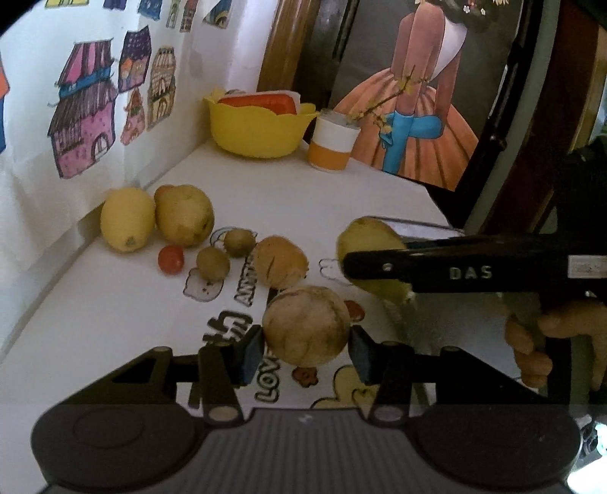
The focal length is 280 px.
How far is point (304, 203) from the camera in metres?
0.382

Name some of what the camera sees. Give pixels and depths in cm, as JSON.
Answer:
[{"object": "round brownish fruit", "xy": [306, 326], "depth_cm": 13.8}, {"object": "tomato", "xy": [171, 258], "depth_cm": 21.6}, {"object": "white counter", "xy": [323, 198], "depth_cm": 41.1}]

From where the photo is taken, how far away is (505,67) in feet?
2.151

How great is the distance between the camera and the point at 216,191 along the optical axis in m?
0.353

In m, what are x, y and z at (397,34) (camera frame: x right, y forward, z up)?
(0.274, 0.606, 0.692)

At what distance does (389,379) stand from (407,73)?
0.930 metres

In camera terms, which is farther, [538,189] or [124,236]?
[538,189]

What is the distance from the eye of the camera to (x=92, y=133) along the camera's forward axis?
6.64 inches

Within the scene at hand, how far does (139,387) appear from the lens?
0.213ft

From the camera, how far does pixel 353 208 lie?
41.2cm

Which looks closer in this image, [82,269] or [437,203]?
[82,269]

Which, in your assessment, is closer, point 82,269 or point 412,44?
point 82,269

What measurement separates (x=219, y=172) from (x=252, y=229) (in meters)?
0.155

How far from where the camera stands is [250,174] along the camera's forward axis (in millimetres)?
414

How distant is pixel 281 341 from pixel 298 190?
30.7 centimetres

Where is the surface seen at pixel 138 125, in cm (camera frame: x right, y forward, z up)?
(-17.8, 23.3, 14.6)

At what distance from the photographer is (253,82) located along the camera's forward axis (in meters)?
0.527

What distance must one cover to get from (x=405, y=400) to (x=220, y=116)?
0.458 meters
